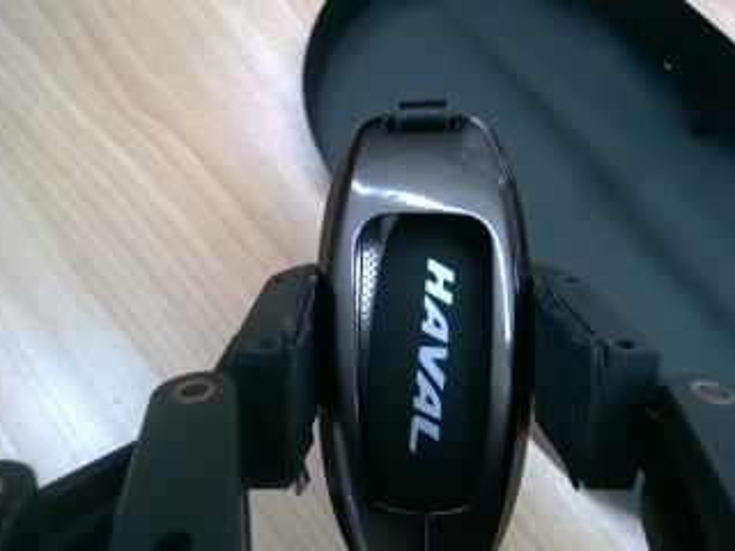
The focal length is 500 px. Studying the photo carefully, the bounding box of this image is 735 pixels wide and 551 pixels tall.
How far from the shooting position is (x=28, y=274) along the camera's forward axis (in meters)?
0.230

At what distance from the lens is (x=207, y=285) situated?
222 mm

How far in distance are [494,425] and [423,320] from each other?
21mm

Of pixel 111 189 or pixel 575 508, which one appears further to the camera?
pixel 111 189

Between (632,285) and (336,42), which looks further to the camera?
(336,42)

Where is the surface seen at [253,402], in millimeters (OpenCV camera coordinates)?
(-16, 18, 71)

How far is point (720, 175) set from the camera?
0.211 meters

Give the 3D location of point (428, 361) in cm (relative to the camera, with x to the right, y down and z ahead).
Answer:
(1.0, 1.4, 8.4)

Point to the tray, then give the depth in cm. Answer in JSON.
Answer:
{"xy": [628, 230], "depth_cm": 21.0}

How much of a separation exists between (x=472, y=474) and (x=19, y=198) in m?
0.248

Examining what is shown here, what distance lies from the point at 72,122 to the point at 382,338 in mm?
229

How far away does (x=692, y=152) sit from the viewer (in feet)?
0.700

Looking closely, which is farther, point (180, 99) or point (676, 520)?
point (180, 99)

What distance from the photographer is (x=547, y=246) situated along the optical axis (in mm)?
213

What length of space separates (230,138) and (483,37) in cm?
12.7

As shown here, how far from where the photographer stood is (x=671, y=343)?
0.201 m

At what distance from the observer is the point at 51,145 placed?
24.0 centimetres

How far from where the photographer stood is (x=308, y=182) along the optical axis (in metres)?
0.227
